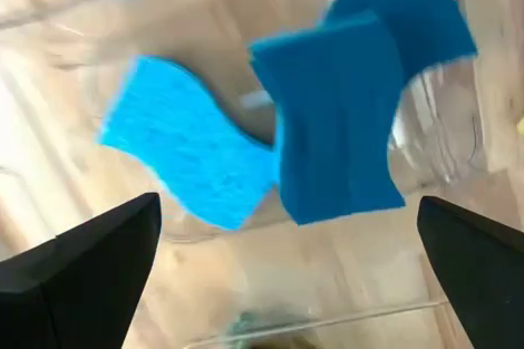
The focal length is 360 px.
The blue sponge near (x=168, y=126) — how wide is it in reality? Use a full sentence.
A gripper closing on the blue sponge near (x=168, y=126) needs an opening of about 5.5 centimeters.
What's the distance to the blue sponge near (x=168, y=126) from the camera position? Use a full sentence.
The estimated depth of the blue sponge near (x=168, y=126) from the camera is 20.2 centimeters.
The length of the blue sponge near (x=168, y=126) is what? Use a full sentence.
The physical length of the blue sponge near (x=168, y=126) comes to roughly 10.0 centimeters.
